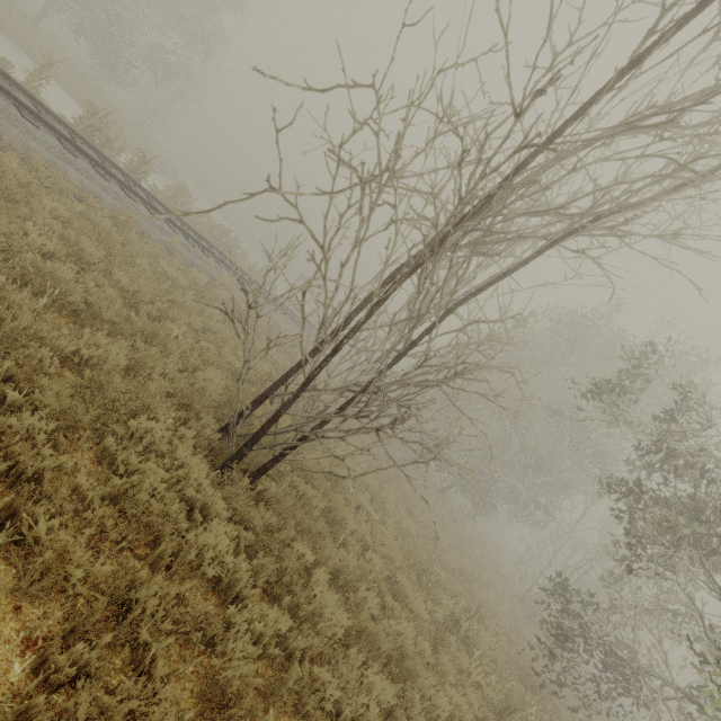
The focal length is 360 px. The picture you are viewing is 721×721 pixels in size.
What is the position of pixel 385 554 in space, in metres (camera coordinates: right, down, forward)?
(0.61, 4.66, 8.65)

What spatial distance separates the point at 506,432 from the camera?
82.8 feet

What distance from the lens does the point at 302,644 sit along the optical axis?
4375mm

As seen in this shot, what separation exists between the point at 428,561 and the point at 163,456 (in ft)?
26.2

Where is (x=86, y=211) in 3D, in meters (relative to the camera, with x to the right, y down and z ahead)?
(-6.36, -3.46, 8.35)

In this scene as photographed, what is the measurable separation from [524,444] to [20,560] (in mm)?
21544

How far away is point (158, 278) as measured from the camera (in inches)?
350

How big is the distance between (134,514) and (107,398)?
1514mm

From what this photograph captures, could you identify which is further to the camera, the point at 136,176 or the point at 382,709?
the point at 136,176

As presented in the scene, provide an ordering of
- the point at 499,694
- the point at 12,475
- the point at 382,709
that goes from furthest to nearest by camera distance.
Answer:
the point at 499,694 → the point at 382,709 → the point at 12,475

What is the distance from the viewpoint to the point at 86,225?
754 centimetres

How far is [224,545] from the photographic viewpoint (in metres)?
4.18

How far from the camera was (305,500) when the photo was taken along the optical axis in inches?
276

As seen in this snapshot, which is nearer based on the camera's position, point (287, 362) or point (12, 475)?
point (12, 475)

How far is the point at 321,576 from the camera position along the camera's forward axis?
17.7 feet

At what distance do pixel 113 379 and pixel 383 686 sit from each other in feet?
17.6

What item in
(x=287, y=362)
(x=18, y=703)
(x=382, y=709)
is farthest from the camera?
(x=287, y=362)

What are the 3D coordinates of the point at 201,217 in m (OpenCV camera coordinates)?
(-9.38, -8.38, 21.20)

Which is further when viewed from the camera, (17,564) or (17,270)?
(17,270)

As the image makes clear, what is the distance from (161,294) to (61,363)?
166 inches

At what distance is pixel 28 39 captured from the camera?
19.1 meters

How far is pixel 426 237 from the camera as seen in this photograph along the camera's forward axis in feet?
19.1

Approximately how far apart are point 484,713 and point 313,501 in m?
5.48
